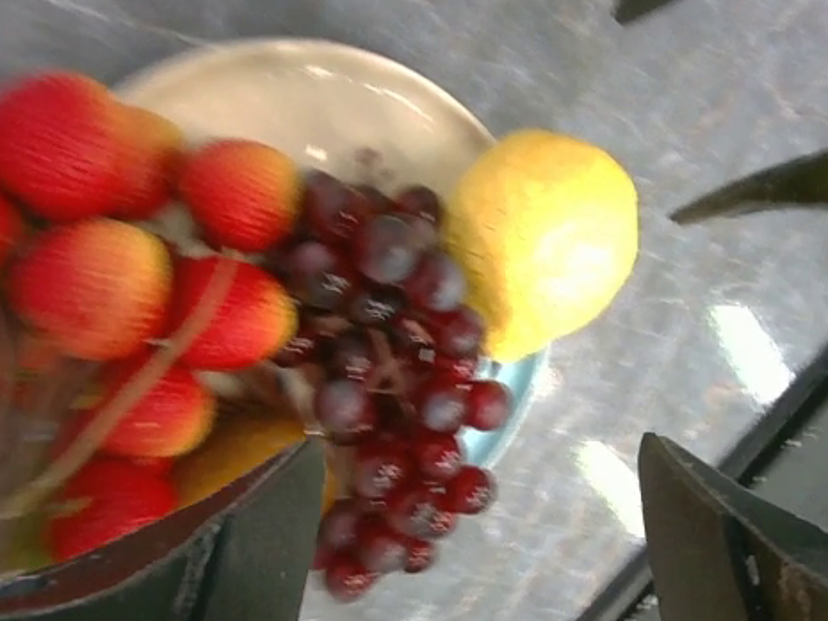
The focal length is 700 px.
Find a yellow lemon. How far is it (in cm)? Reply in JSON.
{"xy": [542, 216], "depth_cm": 24.2}
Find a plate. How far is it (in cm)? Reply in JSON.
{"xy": [344, 109], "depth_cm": 27.1}
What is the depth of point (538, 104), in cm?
31.5
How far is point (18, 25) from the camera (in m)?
0.229
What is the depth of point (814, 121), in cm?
38.9
